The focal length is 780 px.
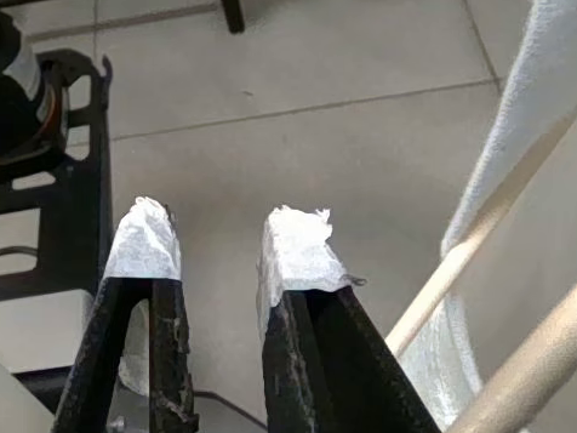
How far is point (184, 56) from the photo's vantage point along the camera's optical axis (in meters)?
1.231

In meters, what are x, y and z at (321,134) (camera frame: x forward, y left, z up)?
(1.113, -0.040, 0.112)

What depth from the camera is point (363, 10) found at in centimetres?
125.2

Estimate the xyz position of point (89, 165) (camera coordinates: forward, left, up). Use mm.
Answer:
(527, 138, 35)

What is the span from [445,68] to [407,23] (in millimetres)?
106

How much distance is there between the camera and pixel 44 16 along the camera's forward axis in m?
1.320

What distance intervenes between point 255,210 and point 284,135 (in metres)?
0.133

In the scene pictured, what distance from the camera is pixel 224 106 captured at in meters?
1.159

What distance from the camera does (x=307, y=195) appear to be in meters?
1.051

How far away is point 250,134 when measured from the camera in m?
1.123

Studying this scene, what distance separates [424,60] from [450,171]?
20.4 cm

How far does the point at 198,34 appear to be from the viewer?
49.37 inches

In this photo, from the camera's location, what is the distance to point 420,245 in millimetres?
1001

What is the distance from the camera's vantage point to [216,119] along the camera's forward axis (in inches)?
45.06

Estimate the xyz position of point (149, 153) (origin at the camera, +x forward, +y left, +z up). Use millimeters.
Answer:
(1118, 202, 90)
